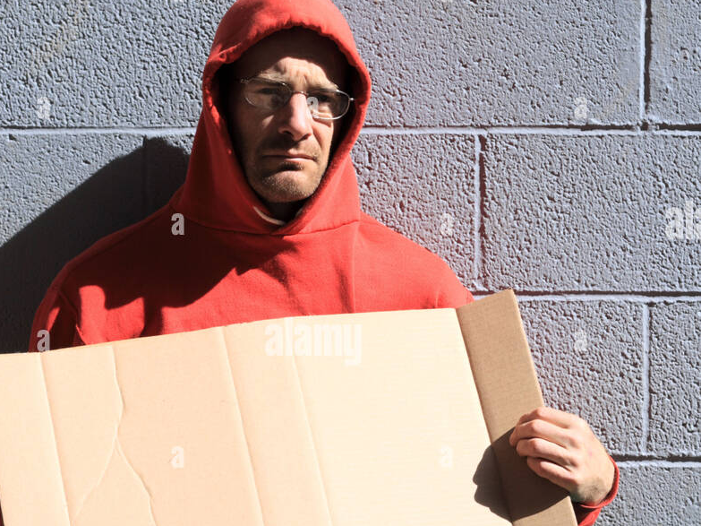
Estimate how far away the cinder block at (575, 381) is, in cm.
255.7
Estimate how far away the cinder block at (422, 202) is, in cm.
255.1
